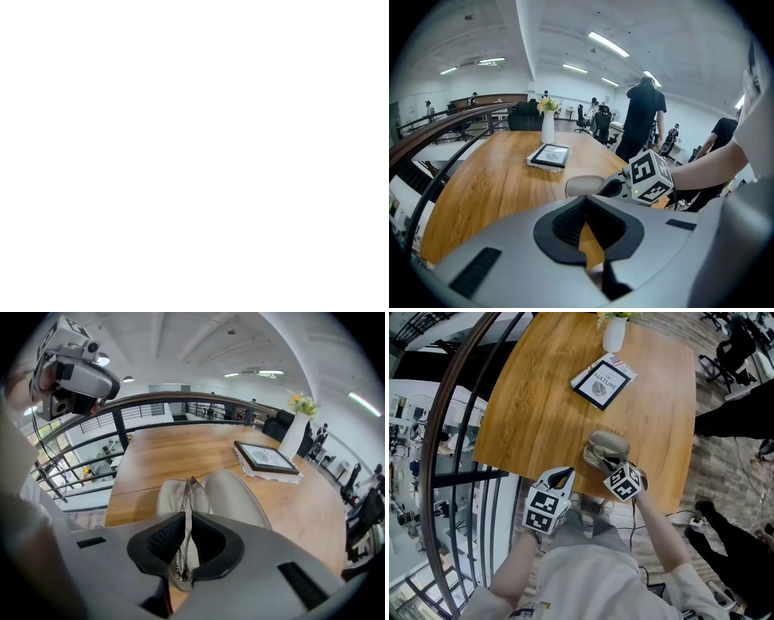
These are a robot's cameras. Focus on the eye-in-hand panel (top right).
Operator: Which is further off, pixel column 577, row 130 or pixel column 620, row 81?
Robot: My answer is pixel column 620, row 81.
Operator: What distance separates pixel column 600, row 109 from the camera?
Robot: It's roughly 1.89 meters from the lens.
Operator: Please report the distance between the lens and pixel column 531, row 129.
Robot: The camera is 1.02 meters from pixel column 531, row 129.
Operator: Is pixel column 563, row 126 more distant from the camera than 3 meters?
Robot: yes
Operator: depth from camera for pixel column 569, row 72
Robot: Looks like 4.30 meters.
